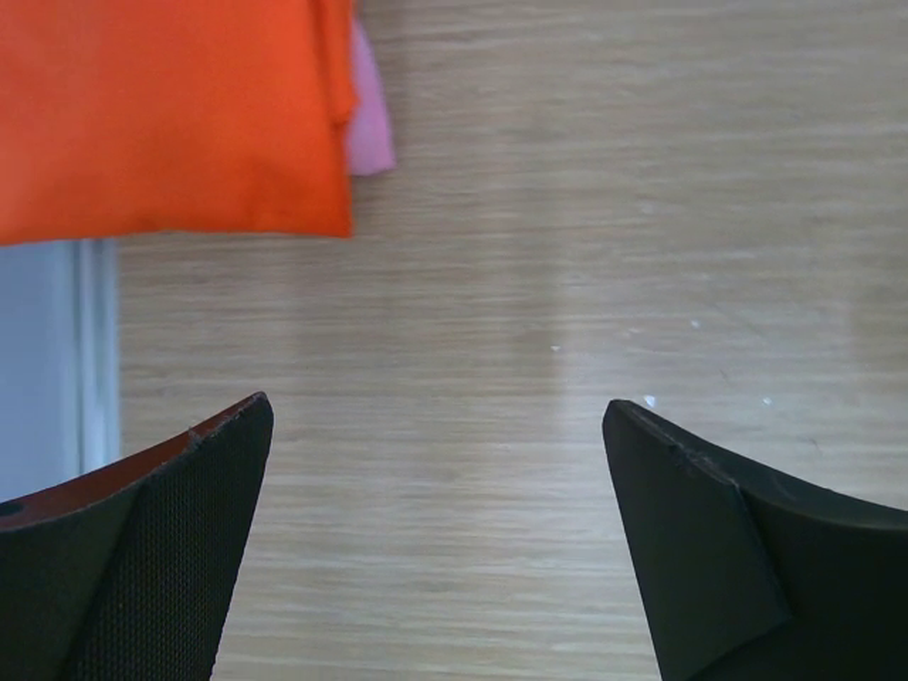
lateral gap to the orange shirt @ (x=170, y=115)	left 13.2 cm
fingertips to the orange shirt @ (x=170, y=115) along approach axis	17.3 cm
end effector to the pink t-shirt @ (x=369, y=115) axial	21.5 cm
